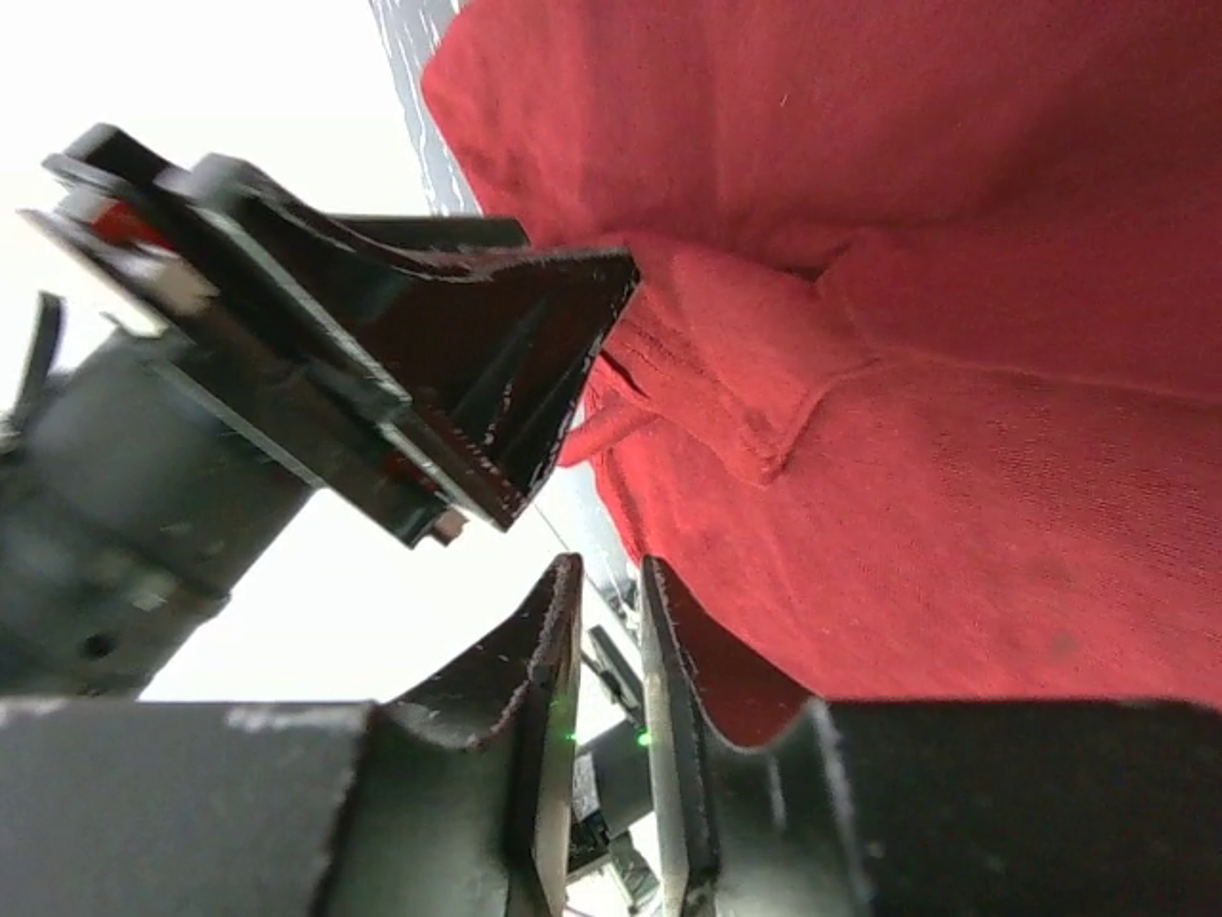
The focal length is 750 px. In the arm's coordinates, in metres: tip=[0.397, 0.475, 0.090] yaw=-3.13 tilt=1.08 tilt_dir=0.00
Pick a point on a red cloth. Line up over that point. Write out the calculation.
Red cloth: at (905, 390)
Where the gripper would land: (881, 437)
Offset right in the picture ≈ 0.003 m
Offset up in the picture ≈ 0.018 m
Picture right, in the arm's axes = (cos(yaw), sin(yaw)) = (cos(-3.13), sin(-3.13)) = (-1.000, -0.012)
Picture up, in the arm's axes = (-sin(yaw), cos(yaw)) = (0.012, -1.000)
Move = offset right × picture right + offset up × picture up = 0.003 × (-1.000, -0.012) + 0.018 × (0.012, -1.000) = (-0.003, -0.018) m
Target = tip + move = (0.397, 0.475) + (-0.003, -0.018) = (0.394, 0.457) m
Distance to move = √((-0.003)² + (-0.018)²) = 0.018 m
Lined up to begin with (within 0.02 m)? 0.018 < 0.02, so yes
